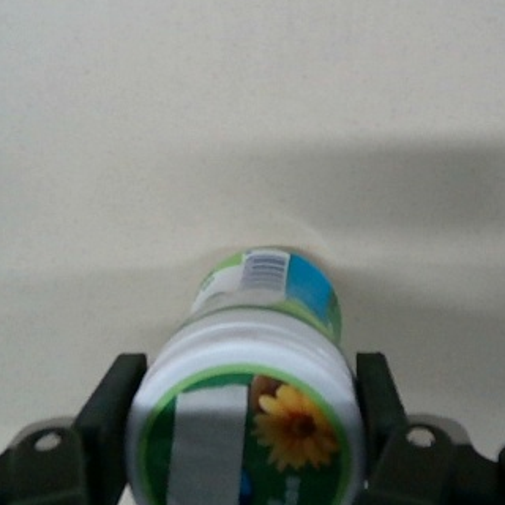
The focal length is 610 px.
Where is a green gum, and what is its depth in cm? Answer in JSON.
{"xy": [246, 411], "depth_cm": 12.9}
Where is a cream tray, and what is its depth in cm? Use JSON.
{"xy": [253, 56], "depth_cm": 20.6}
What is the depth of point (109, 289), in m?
0.223
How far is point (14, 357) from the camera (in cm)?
22.9
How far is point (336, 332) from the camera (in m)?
0.196
